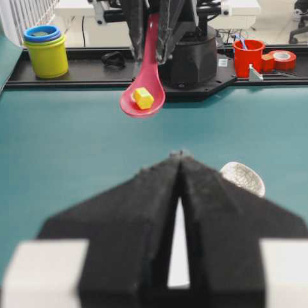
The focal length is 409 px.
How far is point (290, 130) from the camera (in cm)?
67.6
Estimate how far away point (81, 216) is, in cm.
6.8
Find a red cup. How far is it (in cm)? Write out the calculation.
Location: (248, 56)
Edge pixels: (234, 58), (261, 58)
Apparent size = 261 - 234 = 27 px
Real size ≈ 5.5 cm
Distance = focal length · real size / apparent size = 409 · 5.5 / 27 = 83.3 cm
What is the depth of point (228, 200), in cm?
7.6
